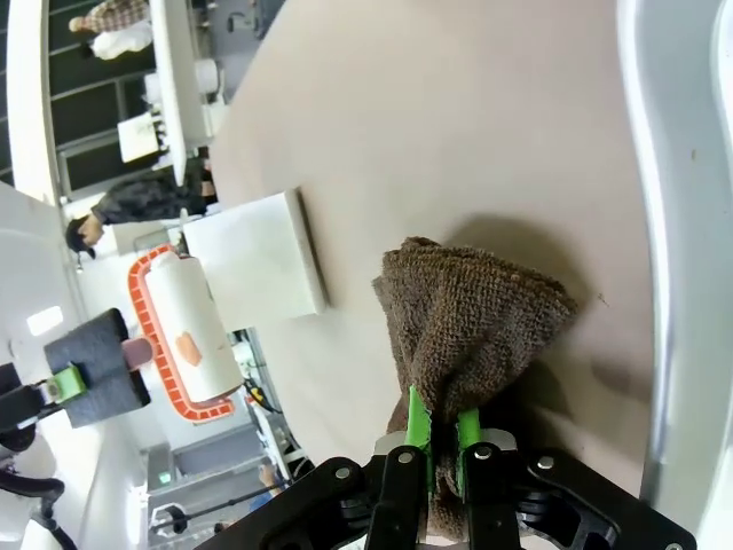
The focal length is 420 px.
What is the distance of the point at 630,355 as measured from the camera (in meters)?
0.109

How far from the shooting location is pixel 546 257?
131 millimetres

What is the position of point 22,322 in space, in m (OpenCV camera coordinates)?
(-2.939, 0.304, 2.776)

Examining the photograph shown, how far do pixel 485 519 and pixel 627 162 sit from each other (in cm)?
9.6

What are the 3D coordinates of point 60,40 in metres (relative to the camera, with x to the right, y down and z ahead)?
(-4.000, -3.288, 3.778)

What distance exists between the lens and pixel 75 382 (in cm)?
27.8

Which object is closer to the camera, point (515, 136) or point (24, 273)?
point (515, 136)

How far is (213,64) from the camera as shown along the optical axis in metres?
3.554

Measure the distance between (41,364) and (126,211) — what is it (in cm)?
220.3

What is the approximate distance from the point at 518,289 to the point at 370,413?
0.254m

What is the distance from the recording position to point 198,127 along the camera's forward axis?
1.384 m

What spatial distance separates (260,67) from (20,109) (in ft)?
18.385

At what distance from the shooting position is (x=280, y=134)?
0.330 meters

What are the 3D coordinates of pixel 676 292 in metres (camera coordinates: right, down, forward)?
(0.067, 0.001, 0.071)

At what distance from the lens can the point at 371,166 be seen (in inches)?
8.58

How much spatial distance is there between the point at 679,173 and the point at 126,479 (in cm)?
551.4

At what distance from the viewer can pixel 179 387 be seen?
0.911 feet

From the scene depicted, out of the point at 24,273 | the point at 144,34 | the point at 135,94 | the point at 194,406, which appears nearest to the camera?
the point at 194,406

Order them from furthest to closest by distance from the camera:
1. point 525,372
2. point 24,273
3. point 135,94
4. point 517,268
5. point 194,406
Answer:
point 135,94 > point 24,273 > point 194,406 > point 525,372 > point 517,268

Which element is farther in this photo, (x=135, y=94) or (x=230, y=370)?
(x=135, y=94)

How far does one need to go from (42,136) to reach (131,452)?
14.023 ft

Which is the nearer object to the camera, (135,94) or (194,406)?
(194,406)

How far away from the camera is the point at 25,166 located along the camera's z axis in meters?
3.779
